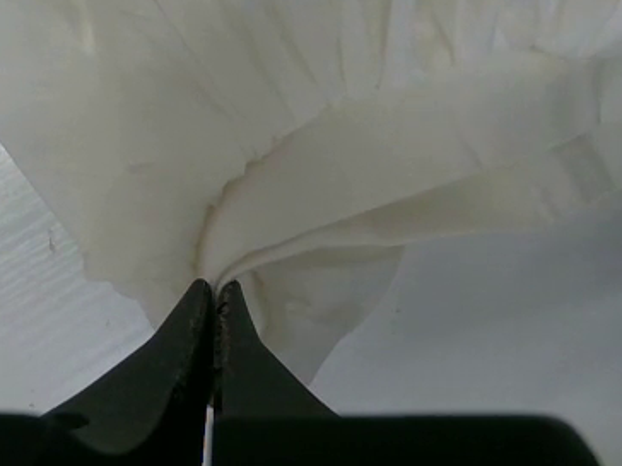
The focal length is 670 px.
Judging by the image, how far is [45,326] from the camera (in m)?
0.24

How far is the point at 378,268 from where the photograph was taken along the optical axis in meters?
0.26

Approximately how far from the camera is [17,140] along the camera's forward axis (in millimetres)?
217

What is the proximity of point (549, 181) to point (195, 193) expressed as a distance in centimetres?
13.5

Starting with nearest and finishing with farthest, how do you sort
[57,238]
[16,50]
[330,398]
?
[16,50]
[57,238]
[330,398]

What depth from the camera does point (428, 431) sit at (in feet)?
0.11

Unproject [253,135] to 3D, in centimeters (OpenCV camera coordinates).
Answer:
(-2.0, -3.4, 23.4)

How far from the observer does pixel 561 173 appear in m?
0.27

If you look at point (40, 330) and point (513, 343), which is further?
point (513, 343)

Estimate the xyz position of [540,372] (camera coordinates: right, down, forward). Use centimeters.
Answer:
(9.8, 6.0, 30.0)

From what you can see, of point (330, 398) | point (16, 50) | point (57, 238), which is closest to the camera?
point (16, 50)

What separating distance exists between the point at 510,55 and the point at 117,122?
0.14 m

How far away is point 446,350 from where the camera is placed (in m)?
0.28

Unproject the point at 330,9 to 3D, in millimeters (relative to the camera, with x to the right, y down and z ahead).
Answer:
(6, -75, 224)

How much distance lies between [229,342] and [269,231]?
125 millimetres

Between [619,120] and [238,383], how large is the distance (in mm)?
216

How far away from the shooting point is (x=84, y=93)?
21.8 cm

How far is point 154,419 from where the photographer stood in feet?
0.24

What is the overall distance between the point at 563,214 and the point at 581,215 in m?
0.01

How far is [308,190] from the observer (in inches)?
9.26

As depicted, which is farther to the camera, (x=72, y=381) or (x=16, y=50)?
(x=72, y=381)

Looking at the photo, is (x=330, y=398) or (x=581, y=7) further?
(x=330, y=398)

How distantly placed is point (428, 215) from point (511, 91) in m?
0.05
